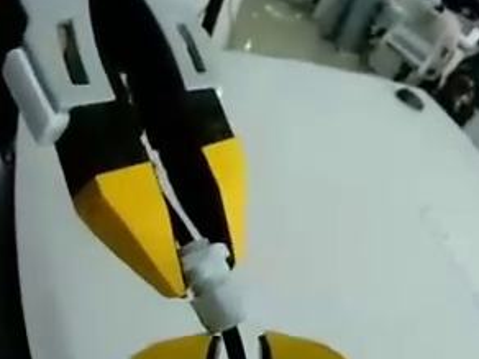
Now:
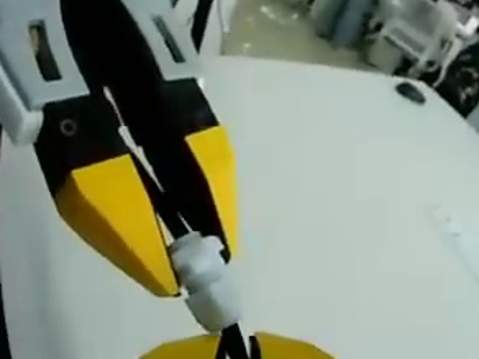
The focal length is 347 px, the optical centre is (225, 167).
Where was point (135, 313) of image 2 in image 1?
[147, 294]
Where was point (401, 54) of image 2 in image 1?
[401, 60]
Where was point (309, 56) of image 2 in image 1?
[312, 57]
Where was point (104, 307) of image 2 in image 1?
[117, 287]
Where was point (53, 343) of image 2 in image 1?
[67, 320]
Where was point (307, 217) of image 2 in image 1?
[309, 212]
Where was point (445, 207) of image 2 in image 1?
[438, 212]
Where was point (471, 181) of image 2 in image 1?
[464, 189]
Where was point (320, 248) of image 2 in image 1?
[320, 242]
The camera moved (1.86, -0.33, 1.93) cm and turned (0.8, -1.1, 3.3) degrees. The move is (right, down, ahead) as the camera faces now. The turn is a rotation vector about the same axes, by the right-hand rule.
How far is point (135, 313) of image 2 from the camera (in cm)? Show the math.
Same point in image 1: (147, 294)
Lens distortion: too large to triangulate
Depth by eye ≈ 26.2 cm
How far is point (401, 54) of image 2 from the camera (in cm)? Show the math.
Same point in image 1: (401, 60)
Lens distortion: too large to triangulate
Depth by eye ≈ 268.1 cm
